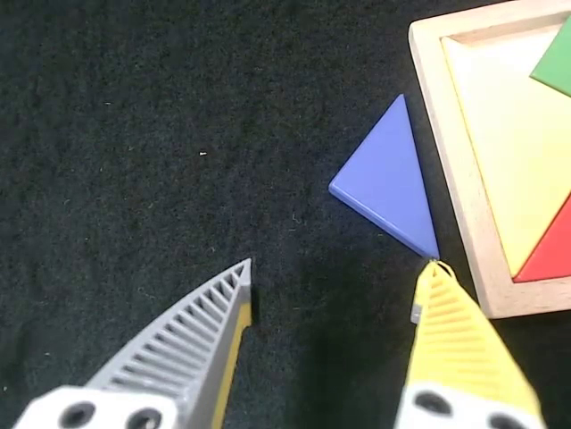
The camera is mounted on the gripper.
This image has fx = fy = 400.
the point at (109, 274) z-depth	6.4 in.
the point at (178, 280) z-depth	6.2 in.
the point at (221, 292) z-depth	4.6 in.
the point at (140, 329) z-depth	6.1 in.
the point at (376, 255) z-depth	5.8 in.
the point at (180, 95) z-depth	7.1 in.
